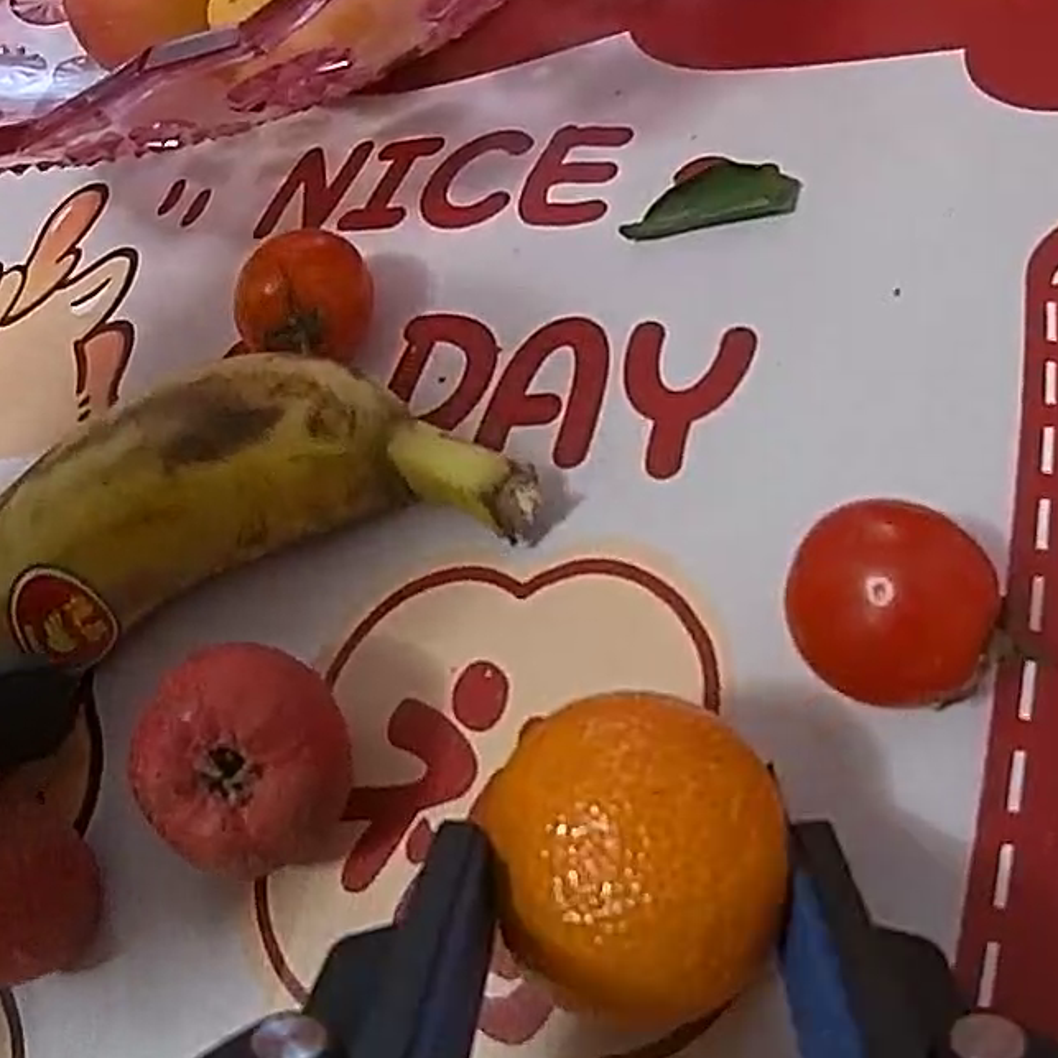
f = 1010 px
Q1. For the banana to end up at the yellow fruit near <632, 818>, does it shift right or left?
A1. right

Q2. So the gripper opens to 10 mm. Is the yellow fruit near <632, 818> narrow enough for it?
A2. no

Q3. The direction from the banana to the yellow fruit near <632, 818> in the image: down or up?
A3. down

